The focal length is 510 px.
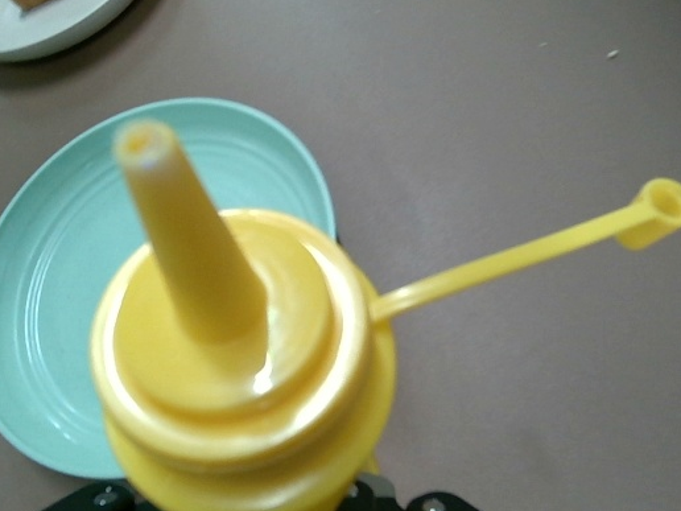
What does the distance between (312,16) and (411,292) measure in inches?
10.68

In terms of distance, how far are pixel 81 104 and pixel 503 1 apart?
0.279 metres

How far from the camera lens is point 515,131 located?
267mm

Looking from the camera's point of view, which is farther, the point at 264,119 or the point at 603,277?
the point at 264,119

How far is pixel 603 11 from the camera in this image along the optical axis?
0.287 m

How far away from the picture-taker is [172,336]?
2.94 inches

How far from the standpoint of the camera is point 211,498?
0.252 ft

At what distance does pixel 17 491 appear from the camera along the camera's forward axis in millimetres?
243

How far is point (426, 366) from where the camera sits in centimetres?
22.8

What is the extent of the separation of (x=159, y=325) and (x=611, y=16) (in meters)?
0.307

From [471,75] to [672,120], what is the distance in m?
0.102

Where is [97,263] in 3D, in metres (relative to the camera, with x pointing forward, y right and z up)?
(0.280, -0.135, -0.005)

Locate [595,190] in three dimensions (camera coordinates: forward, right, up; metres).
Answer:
(0.245, 0.122, 0.031)

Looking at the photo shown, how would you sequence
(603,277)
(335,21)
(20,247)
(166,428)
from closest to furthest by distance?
1. (166,428)
2. (603,277)
3. (20,247)
4. (335,21)

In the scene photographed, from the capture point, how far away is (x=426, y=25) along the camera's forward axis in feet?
1.012

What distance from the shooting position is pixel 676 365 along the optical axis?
0.208 m

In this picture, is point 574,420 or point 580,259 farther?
point 580,259

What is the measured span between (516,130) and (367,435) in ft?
0.737

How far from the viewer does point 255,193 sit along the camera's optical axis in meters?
0.275

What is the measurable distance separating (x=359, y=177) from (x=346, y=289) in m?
0.198

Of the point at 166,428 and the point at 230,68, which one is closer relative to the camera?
the point at 166,428

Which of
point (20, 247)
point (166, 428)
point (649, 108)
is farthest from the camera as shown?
point (20, 247)

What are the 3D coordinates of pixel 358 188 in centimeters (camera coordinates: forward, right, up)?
(27.2, 0.9, 3.5)
